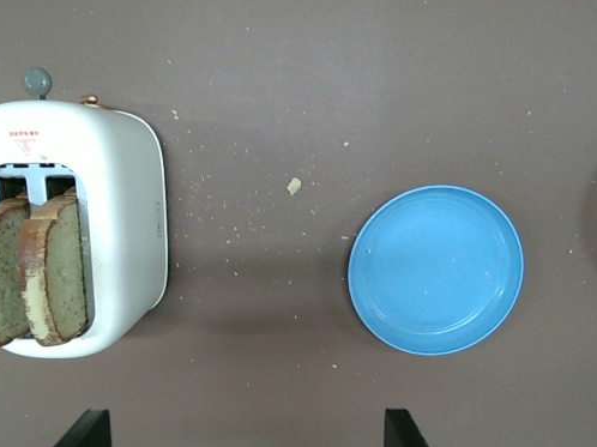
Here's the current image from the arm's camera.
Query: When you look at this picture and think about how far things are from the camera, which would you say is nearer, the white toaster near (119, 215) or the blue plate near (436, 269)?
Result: In the depth comparison of the white toaster near (119, 215) and the blue plate near (436, 269), the closer one is the white toaster.
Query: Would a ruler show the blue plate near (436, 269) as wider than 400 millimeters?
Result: no
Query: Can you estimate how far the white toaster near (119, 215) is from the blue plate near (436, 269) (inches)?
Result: The blue plate near (436, 269) and the white toaster near (119, 215) are 14.0 inches apart.
